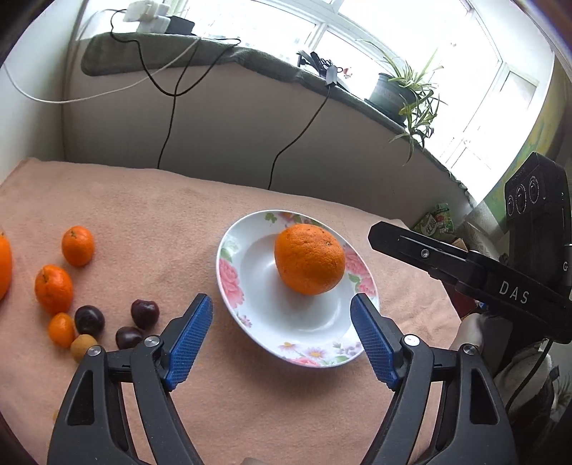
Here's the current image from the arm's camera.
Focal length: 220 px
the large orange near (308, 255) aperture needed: 6.7 centimetres
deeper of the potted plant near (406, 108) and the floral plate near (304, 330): the potted plant
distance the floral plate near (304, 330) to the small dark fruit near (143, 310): 14.3 centimetres
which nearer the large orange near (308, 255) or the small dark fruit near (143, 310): the small dark fruit
